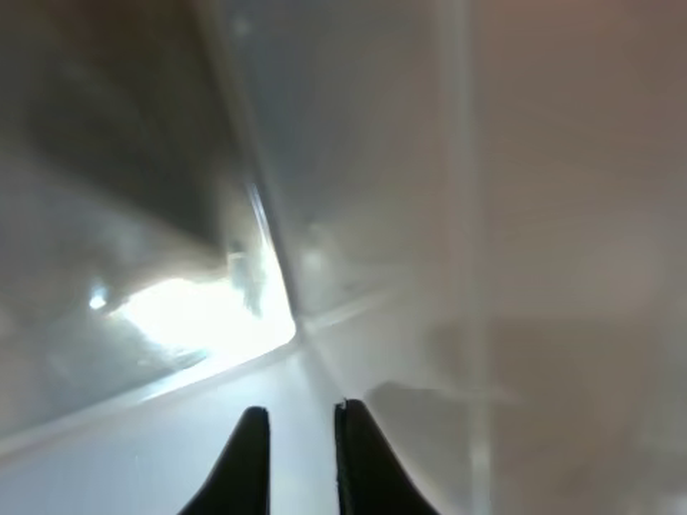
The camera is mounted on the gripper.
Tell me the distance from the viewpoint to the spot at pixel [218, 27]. 9.9 centimeters
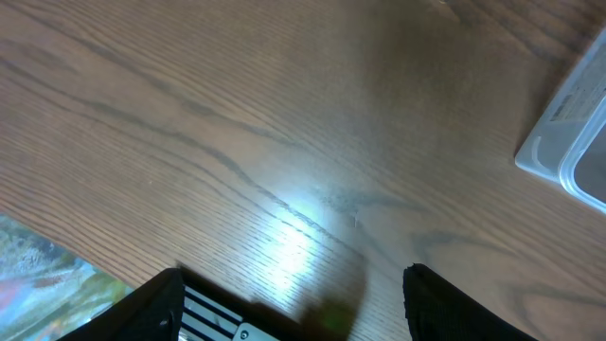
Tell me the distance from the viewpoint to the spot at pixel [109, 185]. 38.1 centimeters
